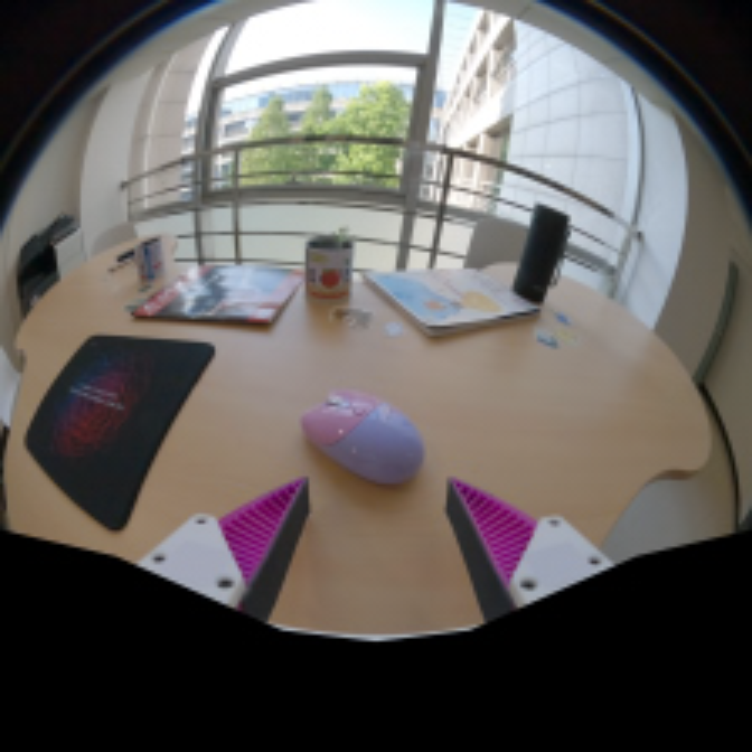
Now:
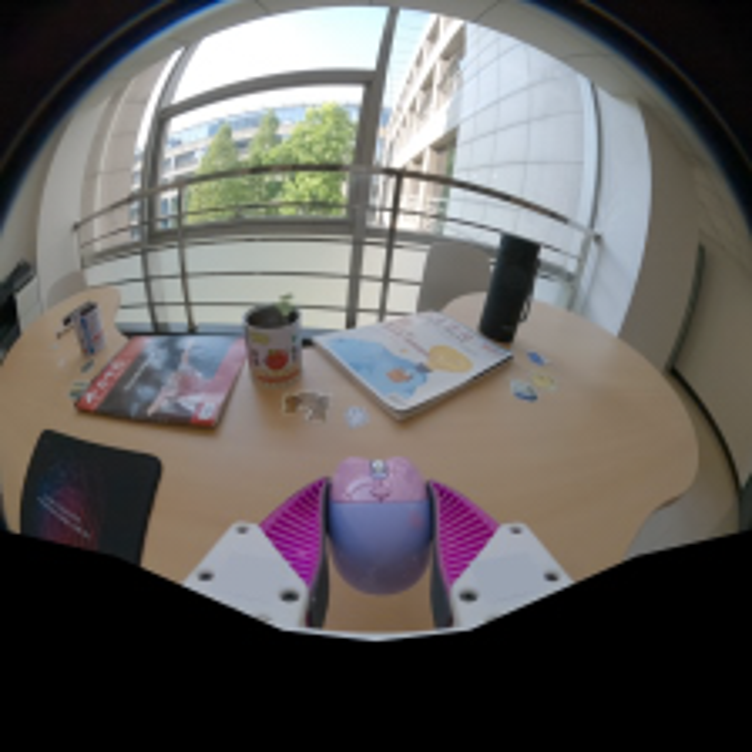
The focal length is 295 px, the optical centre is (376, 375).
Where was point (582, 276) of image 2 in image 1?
[623, 271]
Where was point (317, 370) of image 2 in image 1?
[363, 295]
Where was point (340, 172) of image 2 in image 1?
[394, 148]
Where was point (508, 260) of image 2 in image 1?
[540, 227]
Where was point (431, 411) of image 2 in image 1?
[459, 335]
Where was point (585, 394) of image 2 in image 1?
[606, 356]
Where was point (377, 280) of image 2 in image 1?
[426, 250]
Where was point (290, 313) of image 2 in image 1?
[345, 243]
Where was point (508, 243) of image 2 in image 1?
[540, 212]
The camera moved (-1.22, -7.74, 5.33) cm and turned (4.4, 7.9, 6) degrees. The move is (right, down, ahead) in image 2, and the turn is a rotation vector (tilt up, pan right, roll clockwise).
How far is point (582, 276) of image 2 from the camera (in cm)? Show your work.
Same point in image 1: (623, 271)
Lens distortion: too large to triangulate
Depth ≈ 161.6 cm
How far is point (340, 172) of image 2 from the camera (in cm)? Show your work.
Same point in image 1: (394, 148)
Lens distortion: too large to triangulate
Depth ≈ 130.9 cm
